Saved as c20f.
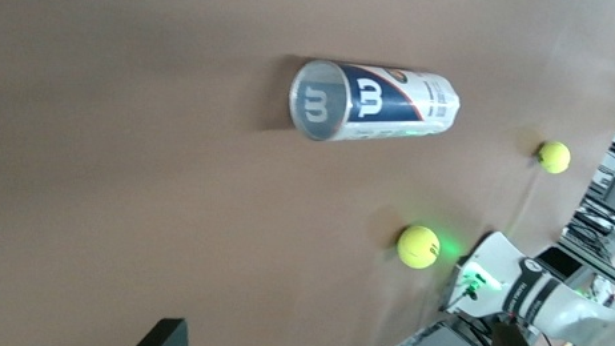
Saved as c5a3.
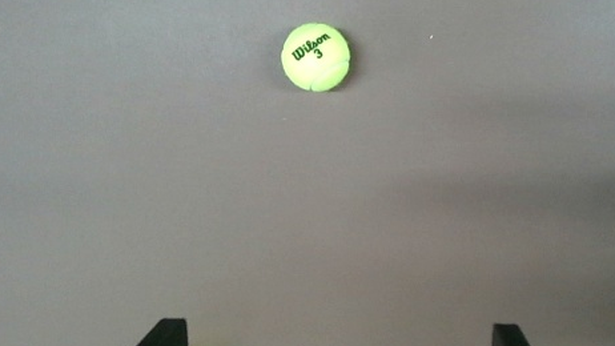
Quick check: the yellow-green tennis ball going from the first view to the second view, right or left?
left
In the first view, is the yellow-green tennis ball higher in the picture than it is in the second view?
no
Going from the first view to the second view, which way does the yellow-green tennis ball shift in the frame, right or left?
left
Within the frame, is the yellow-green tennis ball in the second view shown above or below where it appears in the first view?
above
